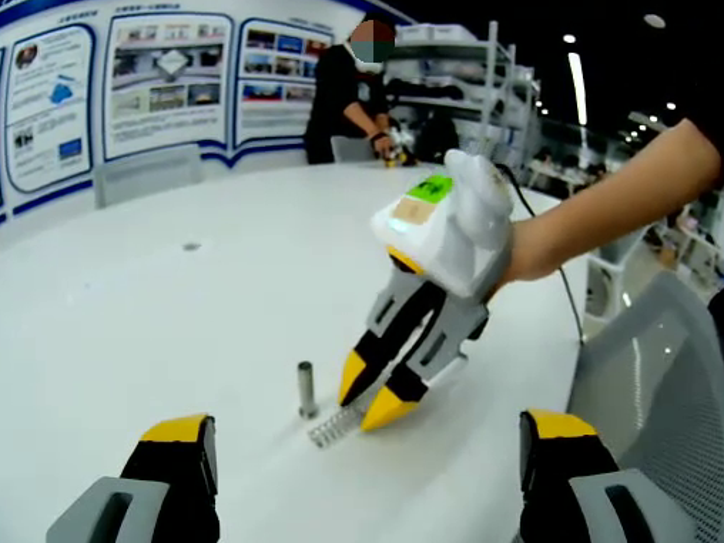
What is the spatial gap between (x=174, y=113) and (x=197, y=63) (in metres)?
0.402

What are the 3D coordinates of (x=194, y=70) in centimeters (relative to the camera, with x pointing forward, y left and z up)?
(153.4, 117.5, 142.1)

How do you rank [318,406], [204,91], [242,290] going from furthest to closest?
1. [204,91]
2. [242,290]
3. [318,406]

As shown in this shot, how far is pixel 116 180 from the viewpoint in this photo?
74.2 centimetres

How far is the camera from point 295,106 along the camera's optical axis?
230.0cm

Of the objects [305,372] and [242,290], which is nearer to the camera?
[305,372]

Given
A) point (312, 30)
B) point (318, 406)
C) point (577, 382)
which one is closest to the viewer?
point (318, 406)

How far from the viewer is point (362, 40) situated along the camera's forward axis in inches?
45.86

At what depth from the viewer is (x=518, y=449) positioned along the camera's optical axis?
202 mm

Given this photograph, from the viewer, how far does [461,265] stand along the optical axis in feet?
0.515

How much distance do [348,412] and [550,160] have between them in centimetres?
523.1

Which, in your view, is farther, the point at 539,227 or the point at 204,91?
the point at 204,91

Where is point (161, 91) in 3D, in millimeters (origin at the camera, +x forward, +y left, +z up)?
(1439, 1351, 1222)

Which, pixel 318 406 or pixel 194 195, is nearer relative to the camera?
pixel 318 406

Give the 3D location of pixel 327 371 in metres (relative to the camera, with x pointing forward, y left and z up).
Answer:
(0.277, 0.033, -0.095)

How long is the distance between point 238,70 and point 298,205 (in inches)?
73.94

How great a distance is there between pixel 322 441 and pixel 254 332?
0.154 m

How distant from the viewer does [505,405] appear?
246 mm

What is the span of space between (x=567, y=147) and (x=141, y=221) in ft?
17.834

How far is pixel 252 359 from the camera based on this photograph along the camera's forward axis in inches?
10.96

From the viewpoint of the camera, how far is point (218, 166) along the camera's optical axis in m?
2.043

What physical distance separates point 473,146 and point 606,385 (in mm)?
2490

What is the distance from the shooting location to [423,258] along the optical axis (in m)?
0.156
